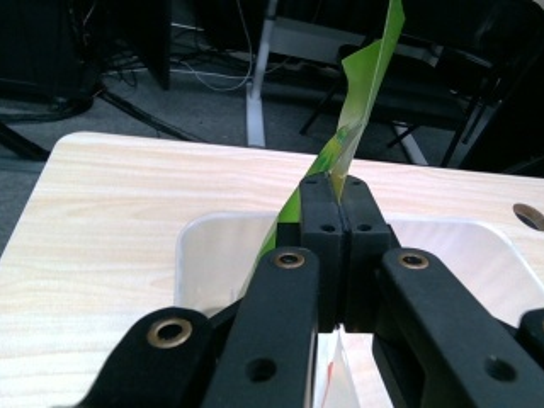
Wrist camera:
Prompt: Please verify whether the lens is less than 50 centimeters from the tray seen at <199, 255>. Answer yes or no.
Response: Yes

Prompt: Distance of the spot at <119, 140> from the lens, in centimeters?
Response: 39.6 centimeters, roughly.

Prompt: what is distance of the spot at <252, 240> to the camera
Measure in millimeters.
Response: Depth: 242 millimeters.

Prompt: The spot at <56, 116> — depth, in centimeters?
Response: It's roughly 136.4 centimeters from the lens.

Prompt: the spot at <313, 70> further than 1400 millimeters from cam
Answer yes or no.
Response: Yes

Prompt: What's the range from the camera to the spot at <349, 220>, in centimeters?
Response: It's roughly 8.9 centimeters from the lens.

